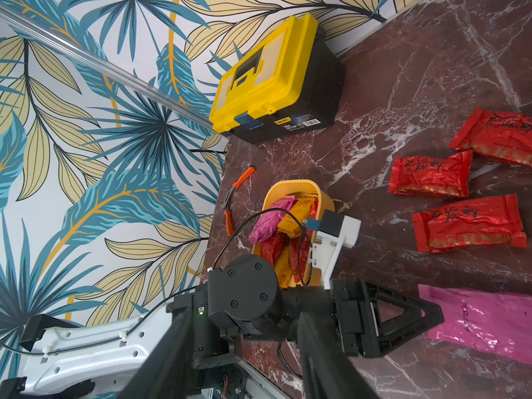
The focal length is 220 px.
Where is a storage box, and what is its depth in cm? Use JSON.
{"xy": [277, 96], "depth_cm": 44.4}
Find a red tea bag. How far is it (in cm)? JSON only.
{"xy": [483, 220], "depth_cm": 25.7}
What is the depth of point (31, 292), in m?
0.619
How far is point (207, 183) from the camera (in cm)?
97.1
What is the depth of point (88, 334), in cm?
27.3
